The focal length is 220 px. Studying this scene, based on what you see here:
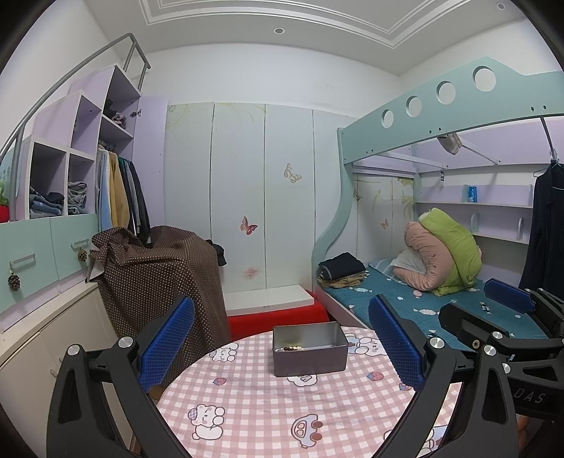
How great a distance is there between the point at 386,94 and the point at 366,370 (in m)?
2.507

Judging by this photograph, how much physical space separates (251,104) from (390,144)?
109.9cm

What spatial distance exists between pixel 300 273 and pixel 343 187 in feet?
2.625

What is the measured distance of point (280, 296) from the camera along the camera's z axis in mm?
1532

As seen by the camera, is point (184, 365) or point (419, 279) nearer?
point (184, 365)

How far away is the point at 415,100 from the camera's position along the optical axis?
0.893 metres

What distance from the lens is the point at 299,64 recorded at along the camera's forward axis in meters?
1.550

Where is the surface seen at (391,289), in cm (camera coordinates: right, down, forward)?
(77.6, 38.6, 139.8)

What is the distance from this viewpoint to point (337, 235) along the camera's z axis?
1778mm

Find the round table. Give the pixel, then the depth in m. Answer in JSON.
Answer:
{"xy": [268, 416], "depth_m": 0.265}

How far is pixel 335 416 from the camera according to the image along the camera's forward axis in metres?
0.254

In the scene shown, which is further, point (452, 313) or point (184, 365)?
point (184, 365)

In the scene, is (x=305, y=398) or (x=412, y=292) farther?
(x=412, y=292)

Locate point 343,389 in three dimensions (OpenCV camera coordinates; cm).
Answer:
(11.0, 28.1, 31.7)

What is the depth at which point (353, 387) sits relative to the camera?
0.319 metres

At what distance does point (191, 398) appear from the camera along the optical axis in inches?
11.38

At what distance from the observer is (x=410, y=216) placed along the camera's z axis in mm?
1975

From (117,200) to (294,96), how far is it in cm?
155.1
